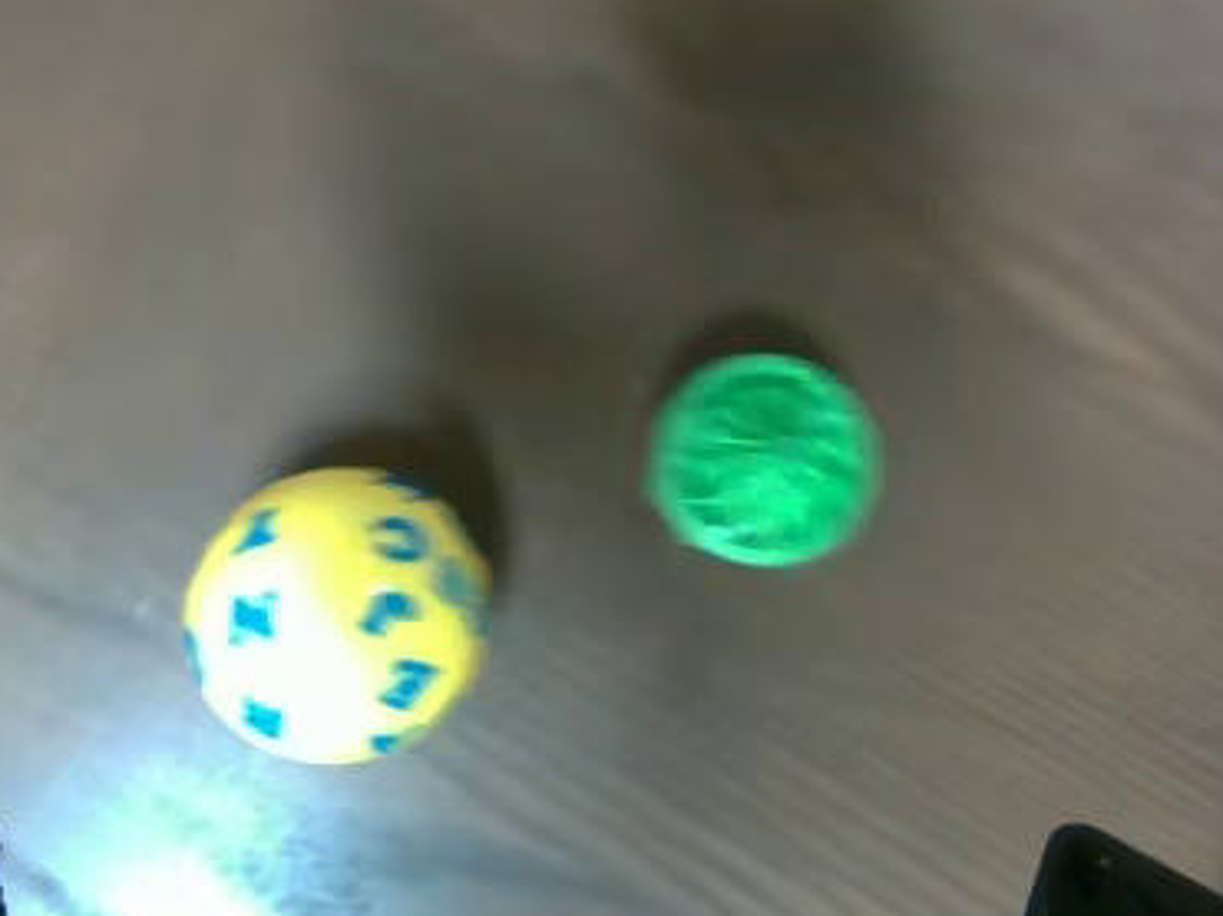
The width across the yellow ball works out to 6.3 cm.
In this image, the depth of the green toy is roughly 26.0 cm.
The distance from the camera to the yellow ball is 21.5 cm.
